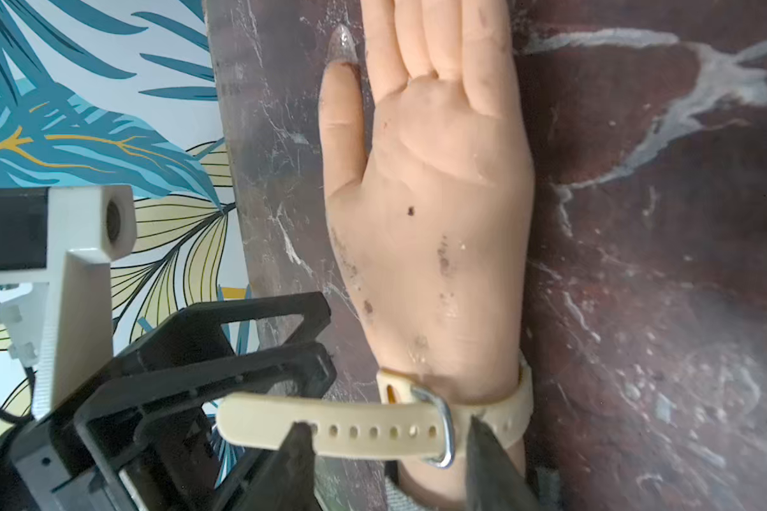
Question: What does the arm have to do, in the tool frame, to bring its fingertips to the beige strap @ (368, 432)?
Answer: left 0.006 m, down 0.023 m, forward 0.020 m

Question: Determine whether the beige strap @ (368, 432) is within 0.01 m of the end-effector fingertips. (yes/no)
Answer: no

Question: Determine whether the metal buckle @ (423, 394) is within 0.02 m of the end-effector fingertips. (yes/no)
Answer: no

